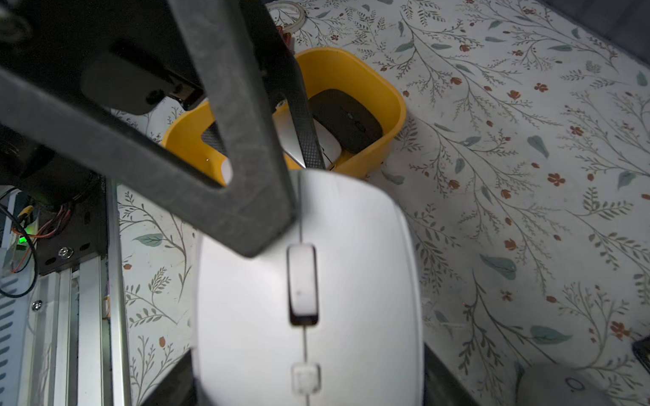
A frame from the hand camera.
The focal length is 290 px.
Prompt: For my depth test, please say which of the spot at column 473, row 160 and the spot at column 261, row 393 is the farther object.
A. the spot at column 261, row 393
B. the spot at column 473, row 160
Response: B

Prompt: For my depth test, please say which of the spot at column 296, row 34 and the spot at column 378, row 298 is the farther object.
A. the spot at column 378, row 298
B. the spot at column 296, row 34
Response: B

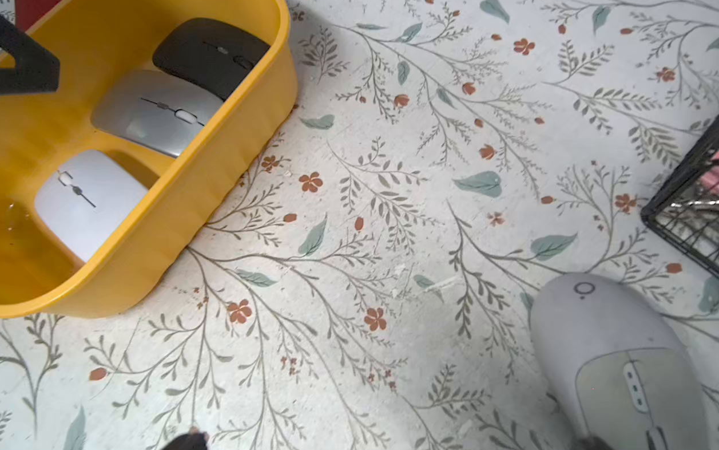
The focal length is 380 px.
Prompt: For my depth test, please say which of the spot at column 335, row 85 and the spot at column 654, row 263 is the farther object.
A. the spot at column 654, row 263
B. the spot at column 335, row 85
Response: B

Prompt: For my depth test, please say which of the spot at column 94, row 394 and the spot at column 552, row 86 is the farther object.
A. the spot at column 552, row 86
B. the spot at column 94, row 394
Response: A

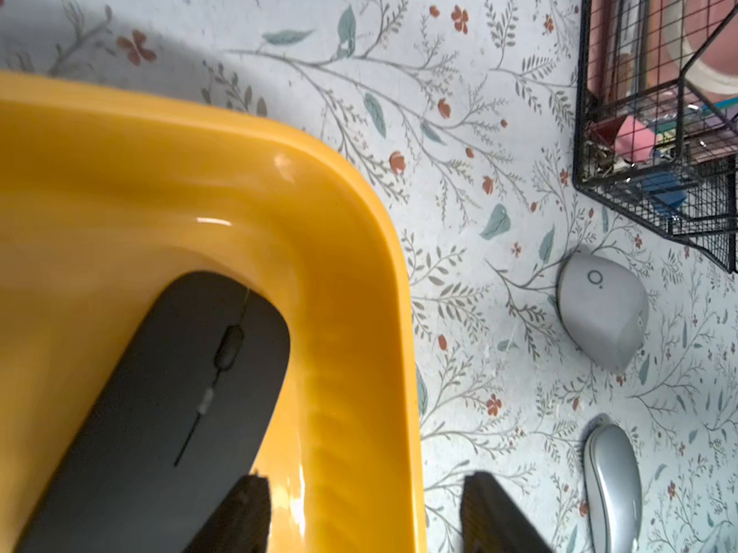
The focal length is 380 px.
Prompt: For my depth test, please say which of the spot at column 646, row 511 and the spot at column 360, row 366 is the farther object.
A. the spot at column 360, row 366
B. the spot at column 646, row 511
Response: B

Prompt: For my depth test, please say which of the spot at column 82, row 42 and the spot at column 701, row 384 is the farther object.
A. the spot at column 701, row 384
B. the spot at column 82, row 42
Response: A

